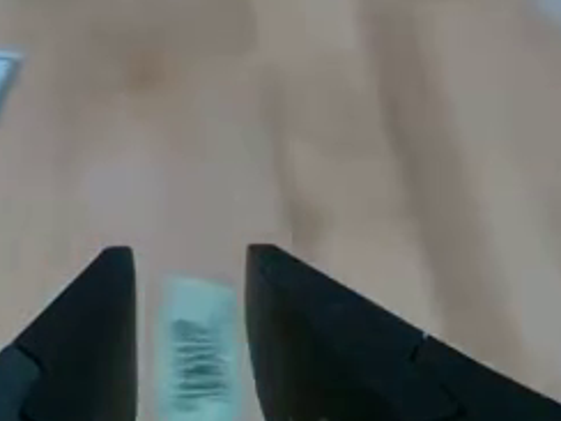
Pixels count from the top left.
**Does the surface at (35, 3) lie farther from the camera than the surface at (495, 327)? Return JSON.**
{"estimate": true}

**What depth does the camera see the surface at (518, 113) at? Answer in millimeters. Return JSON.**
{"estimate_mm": 322}

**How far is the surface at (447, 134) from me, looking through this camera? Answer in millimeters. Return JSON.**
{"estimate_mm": 318}

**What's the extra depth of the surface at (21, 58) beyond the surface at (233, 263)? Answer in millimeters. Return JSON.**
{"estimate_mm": 45}

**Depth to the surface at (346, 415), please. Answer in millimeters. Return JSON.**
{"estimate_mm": 75}

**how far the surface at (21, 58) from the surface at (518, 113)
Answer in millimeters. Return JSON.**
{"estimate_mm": 219}

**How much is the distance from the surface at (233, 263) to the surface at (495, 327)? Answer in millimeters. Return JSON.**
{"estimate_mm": 93}

